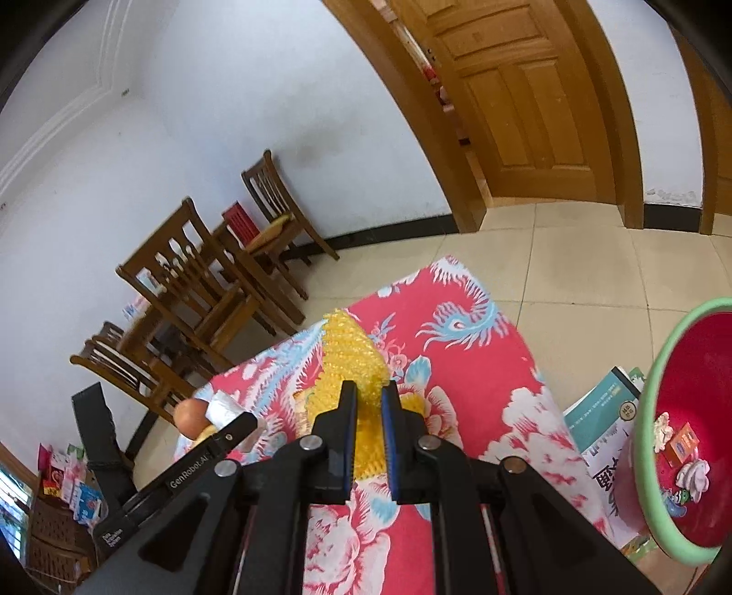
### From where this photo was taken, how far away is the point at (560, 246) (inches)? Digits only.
37.6

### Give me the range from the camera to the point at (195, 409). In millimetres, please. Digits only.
357

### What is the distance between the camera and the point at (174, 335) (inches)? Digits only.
65.7

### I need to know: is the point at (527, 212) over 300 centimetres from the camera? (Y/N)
N.

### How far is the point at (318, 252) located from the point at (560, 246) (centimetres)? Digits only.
173.2

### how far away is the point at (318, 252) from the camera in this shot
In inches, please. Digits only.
86.0

